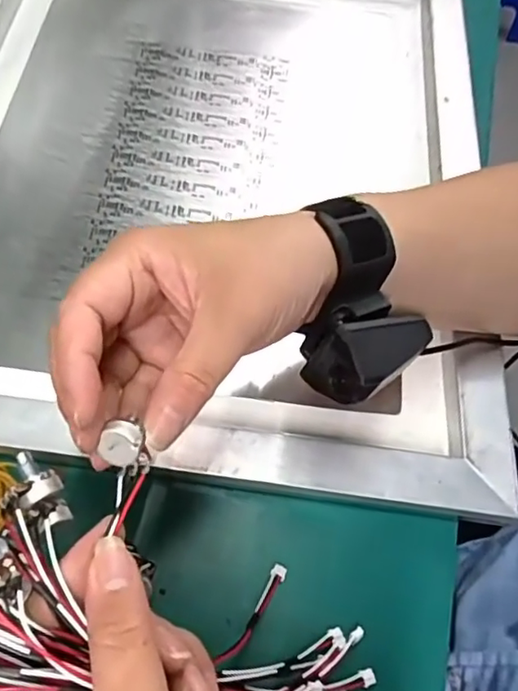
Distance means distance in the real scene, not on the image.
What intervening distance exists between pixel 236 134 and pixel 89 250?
0.157 m

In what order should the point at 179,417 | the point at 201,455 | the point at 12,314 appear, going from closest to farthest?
the point at 179,417
the point at 201,455
the point at 12,314

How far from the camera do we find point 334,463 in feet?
1.040

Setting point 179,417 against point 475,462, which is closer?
point 179,417

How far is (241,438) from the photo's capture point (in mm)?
316

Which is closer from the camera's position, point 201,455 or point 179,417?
point 179,417

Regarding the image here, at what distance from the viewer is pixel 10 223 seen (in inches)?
15.44

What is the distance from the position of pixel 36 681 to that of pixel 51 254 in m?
0.284

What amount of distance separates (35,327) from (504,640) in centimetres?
31.9

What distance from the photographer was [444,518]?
1.074 feet

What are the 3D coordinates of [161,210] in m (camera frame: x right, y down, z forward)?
(-0.072, -0.096, 0.413)

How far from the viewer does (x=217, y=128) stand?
1.510 ft

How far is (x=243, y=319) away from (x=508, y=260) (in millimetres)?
166

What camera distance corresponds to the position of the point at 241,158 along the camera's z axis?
0.449m

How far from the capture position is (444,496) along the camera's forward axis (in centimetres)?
31.4

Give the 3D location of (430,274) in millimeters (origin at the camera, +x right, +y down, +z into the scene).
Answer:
(81, -33, 289)

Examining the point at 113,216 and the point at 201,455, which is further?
the point at 113,216

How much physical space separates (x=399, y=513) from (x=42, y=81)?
424 mm

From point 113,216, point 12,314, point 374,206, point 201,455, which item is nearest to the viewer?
point 374,206

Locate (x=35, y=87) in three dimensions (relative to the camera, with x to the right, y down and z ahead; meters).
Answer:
(-0.182, -0.205, 0.456)

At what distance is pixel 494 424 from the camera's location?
338 mm

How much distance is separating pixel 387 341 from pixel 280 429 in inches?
4.11

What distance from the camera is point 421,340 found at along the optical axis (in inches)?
11.09
